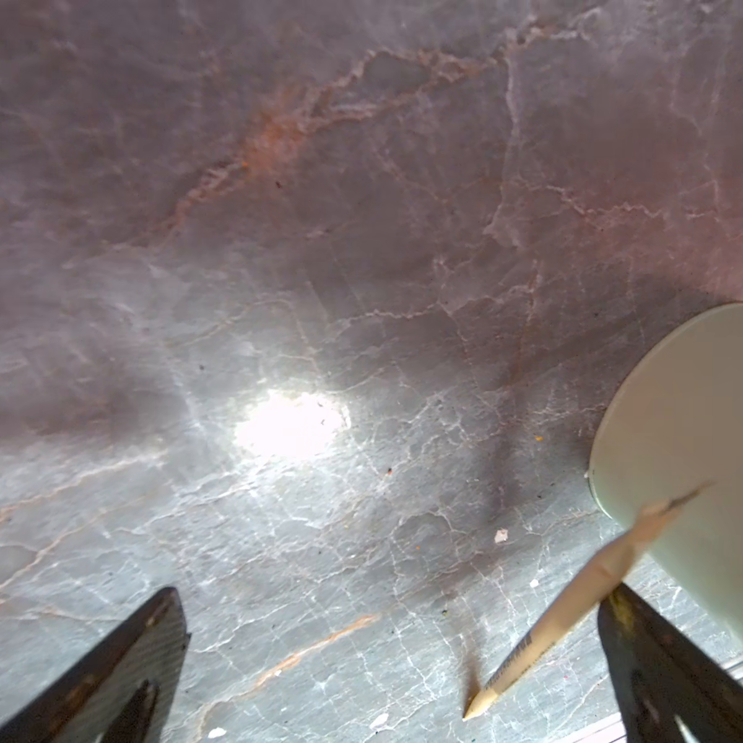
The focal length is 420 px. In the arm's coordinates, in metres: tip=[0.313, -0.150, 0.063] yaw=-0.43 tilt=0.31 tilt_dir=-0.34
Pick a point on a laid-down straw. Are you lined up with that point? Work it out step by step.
Laid-down straw: at (591, 589)
Where the gripper would land: (345, 464)
Error right in the image ≈ 0.044 m
Error up in the image ≈ 0.002 m
Image right, in the arm's axes = (cos(yaw), sin(yaw)) = (cos(-0.43), sin(-0.43)) = (0.909, -0.417)
Image up, in the arm's axes = (-sin(yaw), cos(yaw)) = (0.417, 0.909)
Move = error right × image right + error up × image up = 0.044 × (0.909, -0.417) + 0.002 × (0.417, 0.909) = (0.041, -0.017) m
Target = tip + move = (0.313, -0.150) + (0.041, -0.017) = (0.354, -0.167) m
Length of the move = √(0.041² + (-0.017)²) = 0.044 m
Lined up (within 0.02 m)? 0.044 ≥ 0.02, so no
